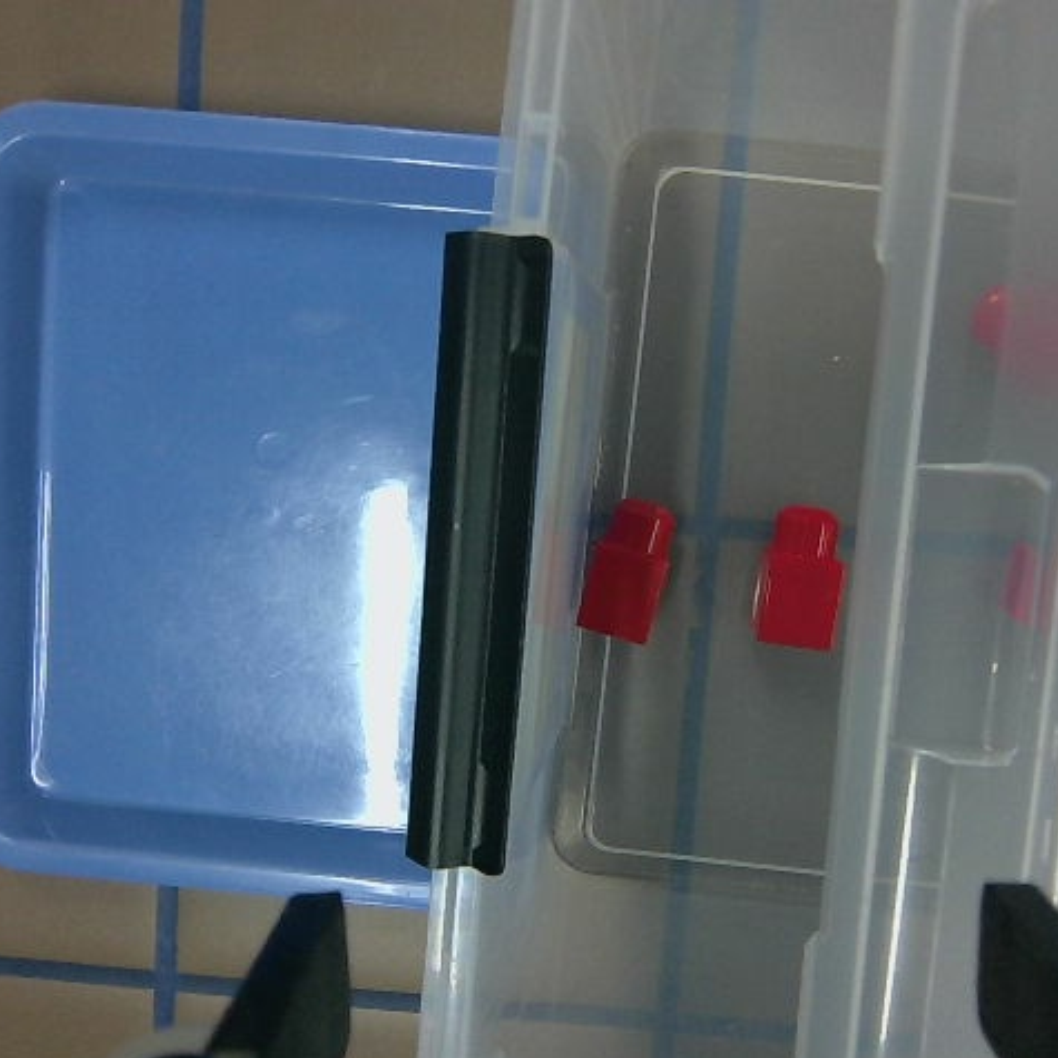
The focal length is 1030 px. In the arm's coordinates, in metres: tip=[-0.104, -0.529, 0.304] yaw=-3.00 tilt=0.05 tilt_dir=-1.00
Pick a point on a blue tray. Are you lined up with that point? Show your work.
Blue tray: at (197, 299)
Where the gripper would land: (626, 638)
Error right in the image ~ -0.184 m
Error up in the image ~ 0.146 m
Image right, in the arm's axes = (cos(yaw), sin(yaw)) = (cos(-3.00), sin(-3.00)) = (-0.990, -0.141)
Image up, in the arm's axes = (-sin(yaw), cos(yaw)) = (0.141, -0.990)
Move = error right * image right + error up * image up = -0.184 * (-0.990, -0.141) + 0.146 * (0.141, -0.990) = (0.203, -0.119) m
Target = tip + move = (-0.104, -0.529) + (0.203, -0.119) = (0.099, -0.648) m
Distance to move = sqrt(0.203**2 + (-0.119)**2) = 0.235 m
Lined up (within 0.02 m)? 0.235 >= 0.02, so no
